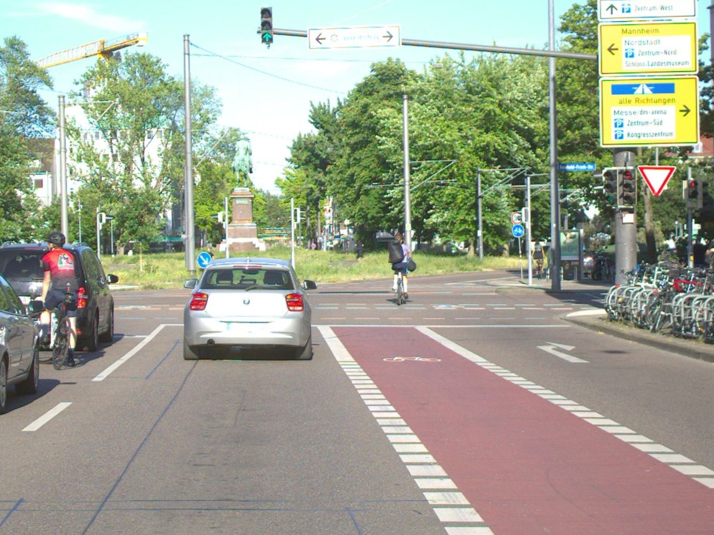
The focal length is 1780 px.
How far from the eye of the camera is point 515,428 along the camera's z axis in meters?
15.6

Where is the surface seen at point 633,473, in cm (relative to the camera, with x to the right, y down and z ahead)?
(192, 143, 1250)

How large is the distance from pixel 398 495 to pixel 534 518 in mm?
1198

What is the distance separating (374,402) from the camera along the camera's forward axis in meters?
18.1

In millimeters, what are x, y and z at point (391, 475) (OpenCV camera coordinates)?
(241, 1424, 12286)

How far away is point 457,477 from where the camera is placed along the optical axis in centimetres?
1216

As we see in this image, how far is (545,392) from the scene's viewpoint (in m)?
19.6

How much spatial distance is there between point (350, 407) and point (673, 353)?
34.9 ft

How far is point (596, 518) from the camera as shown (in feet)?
34.0

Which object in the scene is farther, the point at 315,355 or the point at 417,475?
the point at 315,355

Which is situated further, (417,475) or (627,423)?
(627,423)

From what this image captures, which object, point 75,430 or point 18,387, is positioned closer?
point 75,430

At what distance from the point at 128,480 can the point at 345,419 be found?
185 inches

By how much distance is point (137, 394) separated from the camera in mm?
19171

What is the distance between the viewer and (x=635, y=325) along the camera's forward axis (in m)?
33.2

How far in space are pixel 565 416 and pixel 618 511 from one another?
6.10m

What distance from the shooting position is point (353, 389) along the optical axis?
1986 centimetres

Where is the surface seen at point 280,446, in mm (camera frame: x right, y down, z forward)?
(-604, 1401, 14032)

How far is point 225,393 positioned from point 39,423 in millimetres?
3879

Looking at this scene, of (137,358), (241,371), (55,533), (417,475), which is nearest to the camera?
(55,533)

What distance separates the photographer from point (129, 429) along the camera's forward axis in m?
15.4

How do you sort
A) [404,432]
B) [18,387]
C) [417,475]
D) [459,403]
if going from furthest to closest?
[459,403] → [18,387] → [404,432] → [417,475]

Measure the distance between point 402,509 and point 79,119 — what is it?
58365 millimetres
